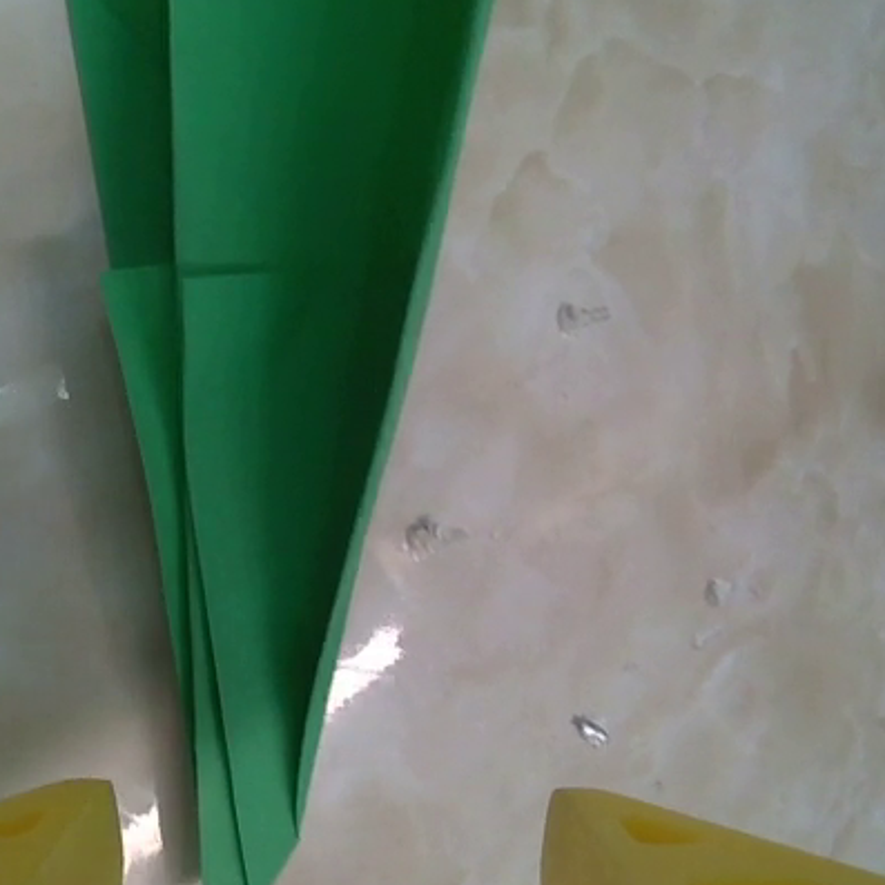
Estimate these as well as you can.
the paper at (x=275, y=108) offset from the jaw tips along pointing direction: 0.070 m
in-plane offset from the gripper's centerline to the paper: left by 0.009 m, then up by 0.068 m
